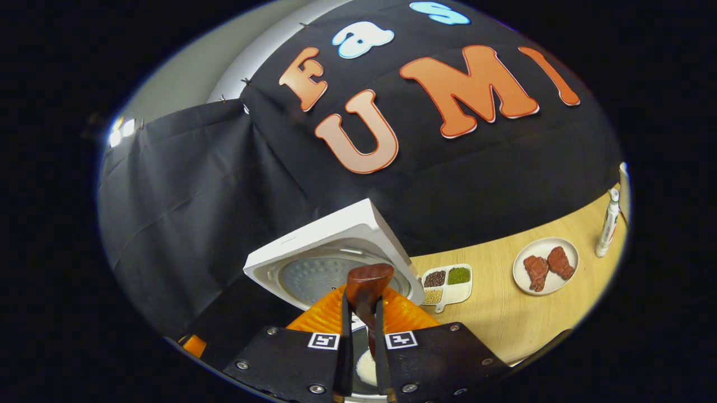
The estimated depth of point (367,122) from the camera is 0.58 meters.
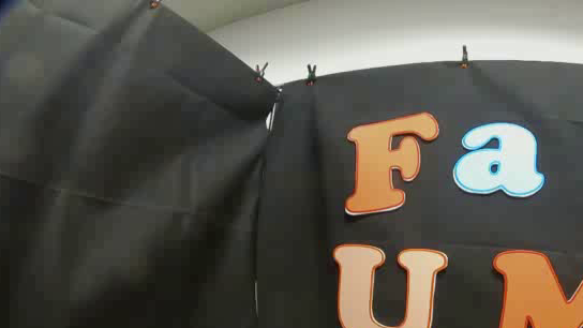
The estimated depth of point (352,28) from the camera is 1.64 meters.
